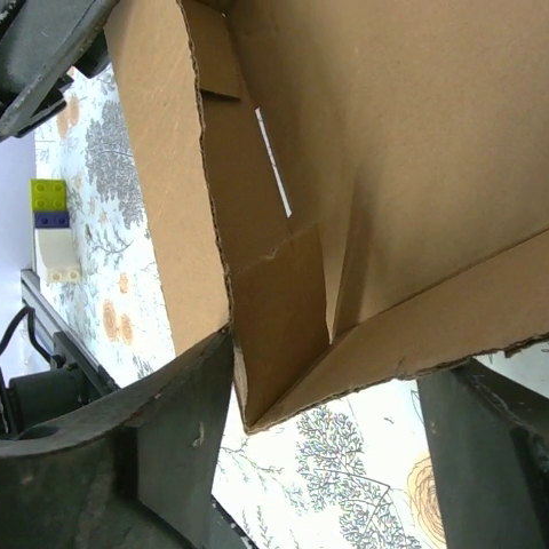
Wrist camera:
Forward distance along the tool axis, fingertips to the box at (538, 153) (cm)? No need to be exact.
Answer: 3 cm
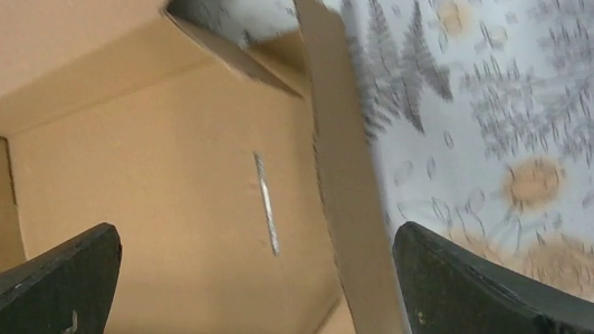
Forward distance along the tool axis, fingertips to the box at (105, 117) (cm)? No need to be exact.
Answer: 17 cm
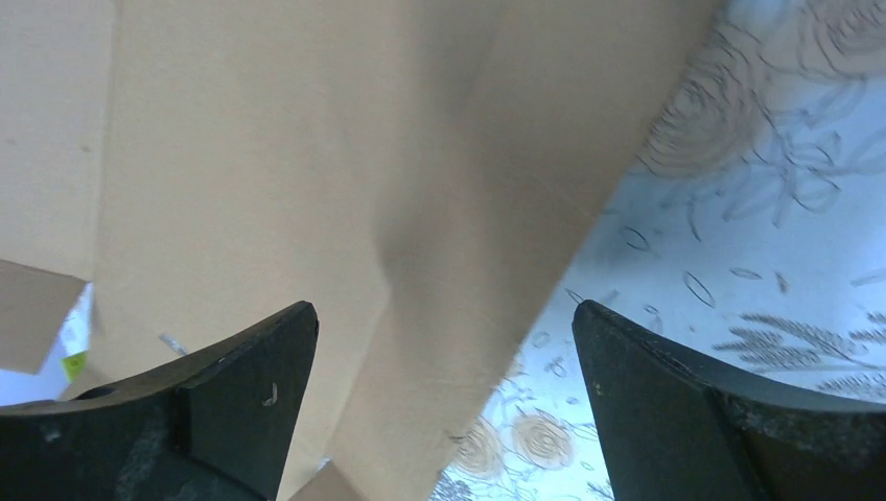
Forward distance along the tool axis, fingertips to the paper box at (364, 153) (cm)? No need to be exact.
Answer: 7 cm
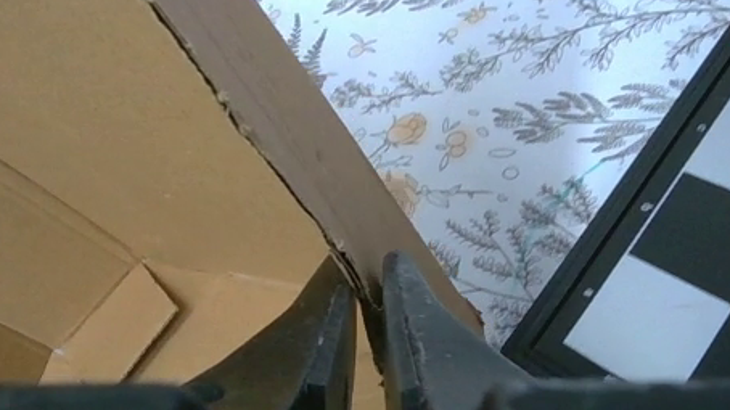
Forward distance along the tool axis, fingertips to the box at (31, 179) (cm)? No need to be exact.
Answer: 9 cm
